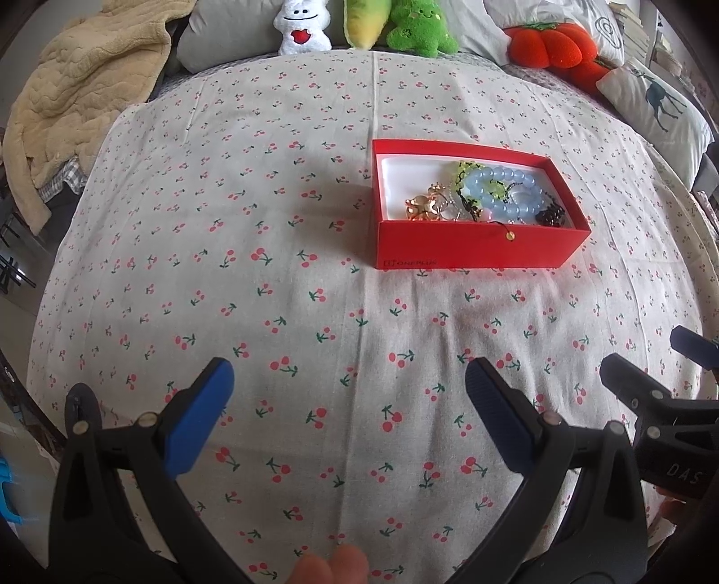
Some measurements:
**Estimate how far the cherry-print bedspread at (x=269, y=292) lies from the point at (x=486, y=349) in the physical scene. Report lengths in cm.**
16.1

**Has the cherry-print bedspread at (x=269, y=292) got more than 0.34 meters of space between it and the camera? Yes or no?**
no

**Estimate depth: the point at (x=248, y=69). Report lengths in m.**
0.340

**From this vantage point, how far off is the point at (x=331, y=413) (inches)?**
6.2

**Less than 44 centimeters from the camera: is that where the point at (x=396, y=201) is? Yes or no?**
yes

